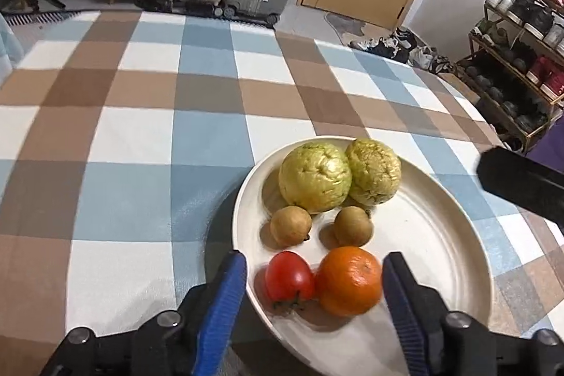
What's the actual width across the red tomato located at (x=289, y=276)?
(A) 2.6 cm
(B) 5.3 cm
(C) 22.5 cm
(D) 10.9 cm
=> A
How far is the cream plate located at (x=421, y=222) to the orange located at (x=349, y=276)?
(A) 12.4 cm
(B) 23.5 cm
=> A
Which has the lower depth value, the cream plate located at (x=421, y=222) or the orange located at (x=349, y=276)?
(A) the cream plate
(B) the orange
=> B
Please compute the straight-line distance between the small brown fruit located at (x=352, y=225) and the red tomato located at (x=289, y=276).
(A) 6.1 cm
(B) 10.1 cm
=> A
Depth of the red tomato located at (x=289, y=276) from the viewer?
(A) 6.2 cm
(B) 15.8 cm
(C) 25.0 cm
(D) 9.9 cm
=> B
